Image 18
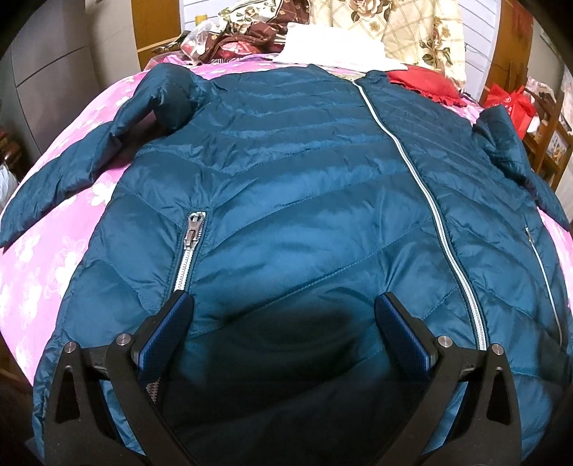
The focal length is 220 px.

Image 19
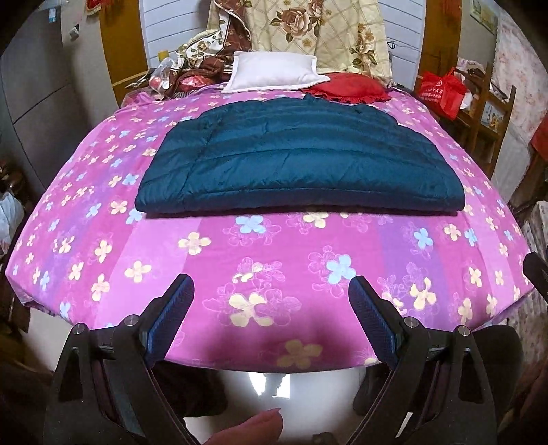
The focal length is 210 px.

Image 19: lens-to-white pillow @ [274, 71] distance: 69 centimeters
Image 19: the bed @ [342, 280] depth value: 23 centimeters
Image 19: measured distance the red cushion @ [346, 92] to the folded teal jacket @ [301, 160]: 62 centimeters
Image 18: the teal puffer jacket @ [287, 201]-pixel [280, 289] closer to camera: pixel [280, 289]
